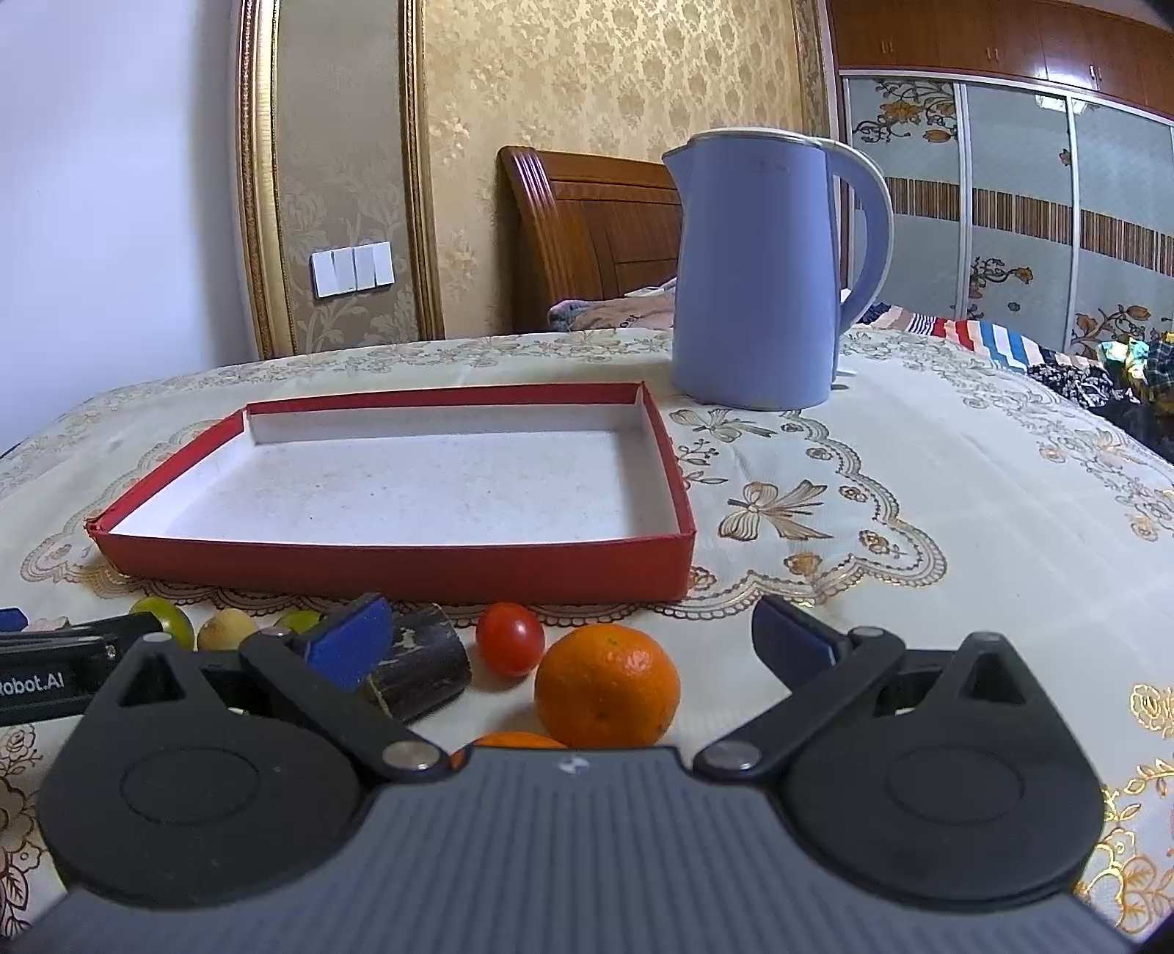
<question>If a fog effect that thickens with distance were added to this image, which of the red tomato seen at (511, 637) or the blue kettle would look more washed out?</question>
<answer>The blue kettle</answer>
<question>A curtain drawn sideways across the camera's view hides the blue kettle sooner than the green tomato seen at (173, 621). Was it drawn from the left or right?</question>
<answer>Right</answer>
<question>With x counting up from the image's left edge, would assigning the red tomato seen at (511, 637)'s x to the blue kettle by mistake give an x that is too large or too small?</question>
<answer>Too small</answer>
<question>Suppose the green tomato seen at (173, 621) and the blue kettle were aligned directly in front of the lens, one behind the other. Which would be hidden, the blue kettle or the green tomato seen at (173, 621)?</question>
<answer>The blue kettle</answer>
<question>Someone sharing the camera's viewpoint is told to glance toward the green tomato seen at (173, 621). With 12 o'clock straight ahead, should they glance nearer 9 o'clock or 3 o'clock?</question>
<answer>9 o'clock</answer>
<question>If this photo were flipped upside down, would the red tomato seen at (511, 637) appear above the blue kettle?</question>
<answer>Yes</answer>
